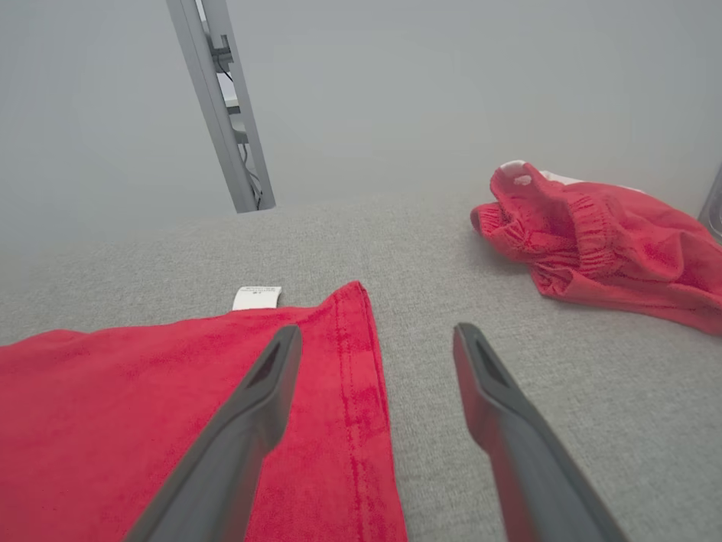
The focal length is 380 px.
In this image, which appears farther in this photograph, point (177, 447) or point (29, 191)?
point (29, 191)

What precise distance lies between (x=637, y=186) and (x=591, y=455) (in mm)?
791

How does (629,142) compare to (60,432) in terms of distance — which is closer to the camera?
(60,432)

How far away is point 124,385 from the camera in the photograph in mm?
193

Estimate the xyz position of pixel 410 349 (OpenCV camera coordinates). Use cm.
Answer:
(2.6, 4.2, 20.1)

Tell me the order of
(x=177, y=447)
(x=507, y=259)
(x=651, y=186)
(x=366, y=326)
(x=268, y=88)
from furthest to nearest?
(x=651, y=186) > (x=268, y=88) > (x=507, y=259) > (x=366, y=326) > (x=177, y=447)

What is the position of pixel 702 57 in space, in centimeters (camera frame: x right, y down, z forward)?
(58.2, -36.5, 60.5)

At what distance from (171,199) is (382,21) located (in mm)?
438

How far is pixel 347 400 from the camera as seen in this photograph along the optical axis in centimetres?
17.3

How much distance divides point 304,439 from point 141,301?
0.171 m

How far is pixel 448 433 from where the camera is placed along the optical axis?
6.41 inches

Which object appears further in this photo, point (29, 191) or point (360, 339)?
point (29, 191)

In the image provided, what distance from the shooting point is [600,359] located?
19.0 centimetres

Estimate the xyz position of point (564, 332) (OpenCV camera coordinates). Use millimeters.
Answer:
(112, 34, 206)

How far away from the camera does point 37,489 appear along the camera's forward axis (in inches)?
6.05

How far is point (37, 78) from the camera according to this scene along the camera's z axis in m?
0.520

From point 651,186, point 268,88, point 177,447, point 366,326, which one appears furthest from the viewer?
point 651,186

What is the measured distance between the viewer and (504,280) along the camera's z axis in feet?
0.804

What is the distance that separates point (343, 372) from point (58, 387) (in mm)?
151

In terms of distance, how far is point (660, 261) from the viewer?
20.8cm

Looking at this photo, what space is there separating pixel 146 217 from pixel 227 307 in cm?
50.8

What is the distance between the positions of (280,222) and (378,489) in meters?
0.268

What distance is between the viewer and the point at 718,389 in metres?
0.174
